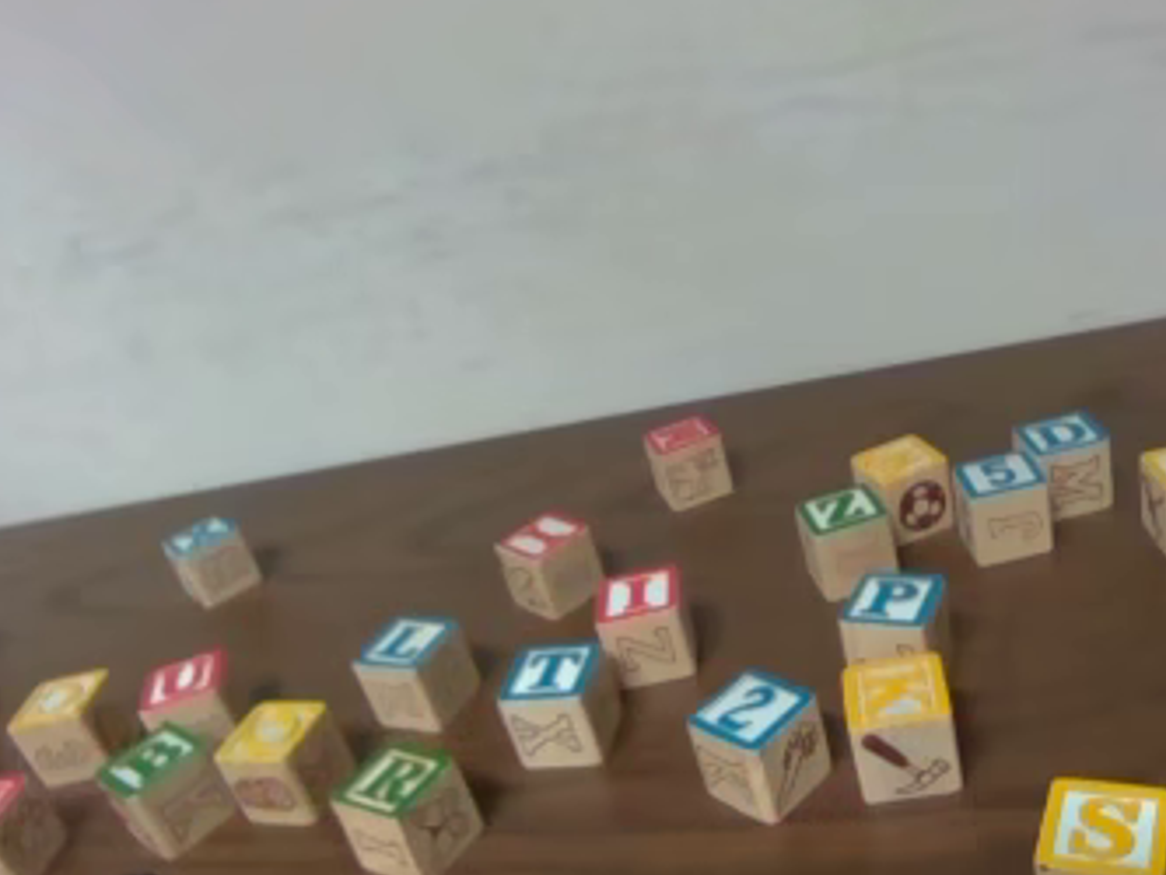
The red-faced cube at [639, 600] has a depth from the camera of sixteen inches.
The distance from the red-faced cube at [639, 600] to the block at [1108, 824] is seven inches.
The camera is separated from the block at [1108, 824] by eleven inches.
